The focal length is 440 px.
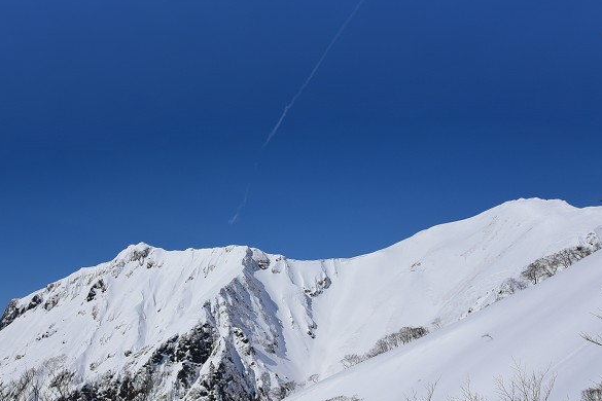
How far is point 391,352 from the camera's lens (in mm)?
62237

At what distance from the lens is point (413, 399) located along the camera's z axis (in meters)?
44.1

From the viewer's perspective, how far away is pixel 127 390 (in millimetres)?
9842

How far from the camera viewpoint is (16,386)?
37.4 ft

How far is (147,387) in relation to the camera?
10.1m

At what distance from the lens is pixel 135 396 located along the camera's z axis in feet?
28.8

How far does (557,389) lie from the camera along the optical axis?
36.6 metres

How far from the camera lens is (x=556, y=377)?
3806 cm
